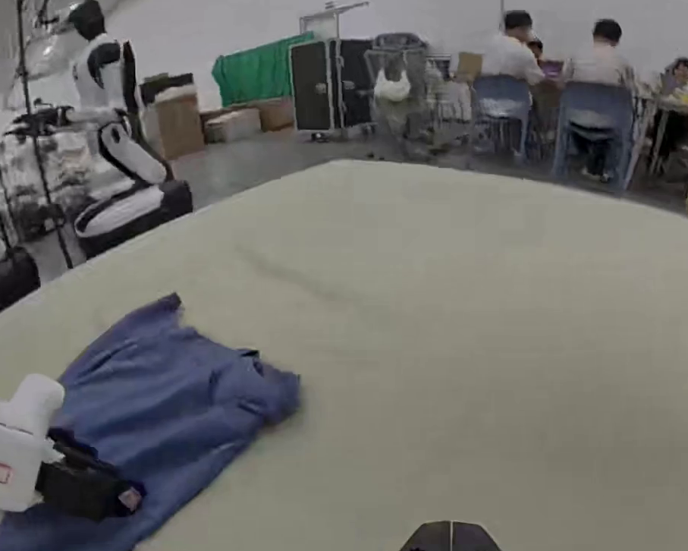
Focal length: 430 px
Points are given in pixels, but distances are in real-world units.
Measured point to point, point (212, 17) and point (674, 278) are 961.3 centimeters apart.
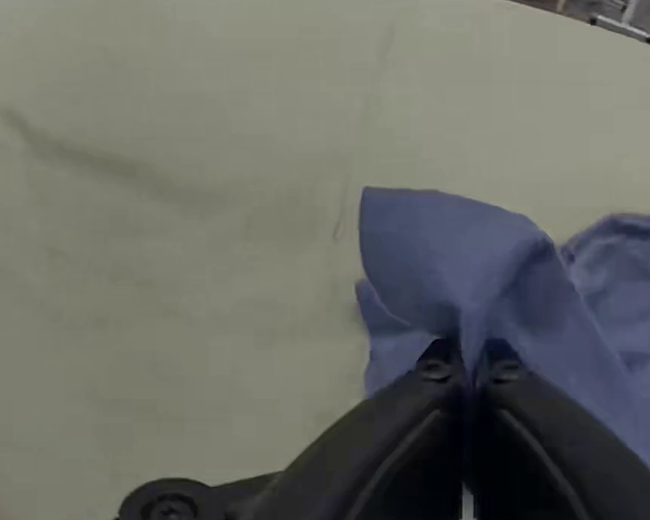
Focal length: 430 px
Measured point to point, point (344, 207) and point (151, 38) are 42.1 centimeters apart.
